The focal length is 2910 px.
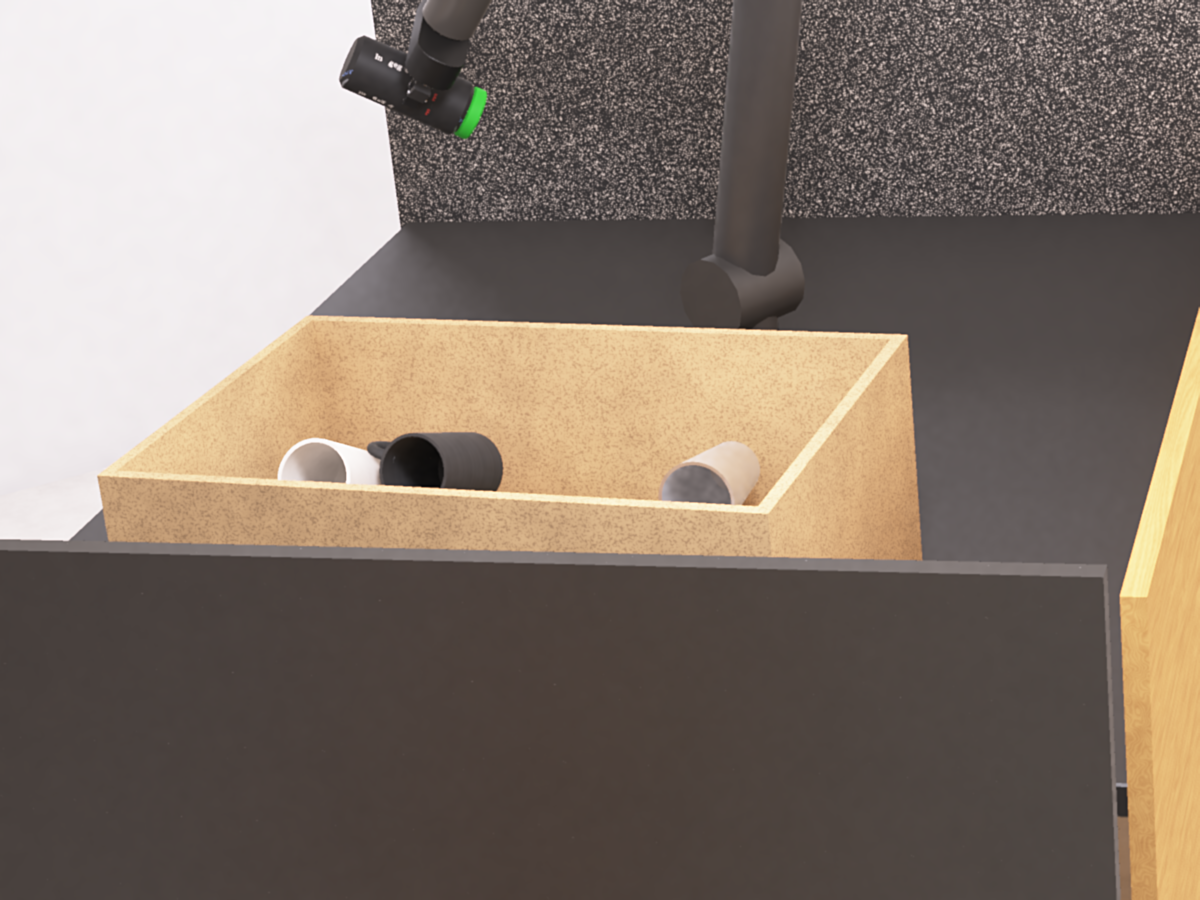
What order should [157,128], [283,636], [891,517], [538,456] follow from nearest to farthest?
1. [283,636]
2. [891,517]
3. [538,456]
4. [157,128]

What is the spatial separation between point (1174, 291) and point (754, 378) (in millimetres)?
815

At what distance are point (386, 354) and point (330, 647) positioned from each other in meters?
0.708

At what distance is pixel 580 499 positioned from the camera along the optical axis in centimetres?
231.3

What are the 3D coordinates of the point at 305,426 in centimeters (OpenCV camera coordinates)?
(-28.3, -2.3, 279.4)

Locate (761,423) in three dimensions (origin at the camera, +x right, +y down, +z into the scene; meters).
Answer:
(0.148, -0.024, 2.663)

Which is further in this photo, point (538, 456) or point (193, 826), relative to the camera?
point (538, 456)

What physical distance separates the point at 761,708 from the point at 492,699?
0.199 meters

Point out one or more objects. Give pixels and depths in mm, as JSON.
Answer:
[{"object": "jar", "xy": [390, 88], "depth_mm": 3122}]

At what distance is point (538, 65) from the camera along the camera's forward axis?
3693mm

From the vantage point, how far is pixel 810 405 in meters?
2.638

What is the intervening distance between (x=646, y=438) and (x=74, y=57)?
2.481 m

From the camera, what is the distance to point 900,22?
11.617 ft

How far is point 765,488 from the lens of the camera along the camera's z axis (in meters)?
2.688

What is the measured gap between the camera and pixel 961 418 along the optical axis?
2.985 m

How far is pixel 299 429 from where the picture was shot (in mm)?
2783

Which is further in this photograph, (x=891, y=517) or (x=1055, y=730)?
(x=891, y=517)

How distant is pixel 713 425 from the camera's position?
8.800 feet
